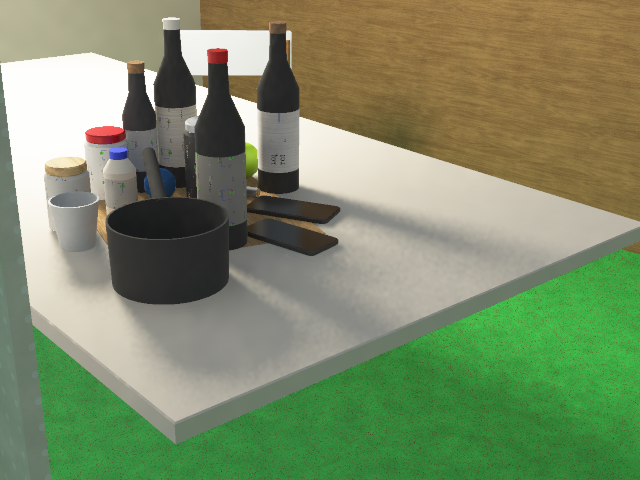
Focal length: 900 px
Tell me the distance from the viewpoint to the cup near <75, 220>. 135 centimeters
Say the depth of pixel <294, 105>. 159 centimeters
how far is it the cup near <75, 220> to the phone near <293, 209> 37 centimeters
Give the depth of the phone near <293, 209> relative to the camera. 154 centimeters
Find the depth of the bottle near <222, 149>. 133 centimeters
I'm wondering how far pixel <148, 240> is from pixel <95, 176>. 44 centimeters
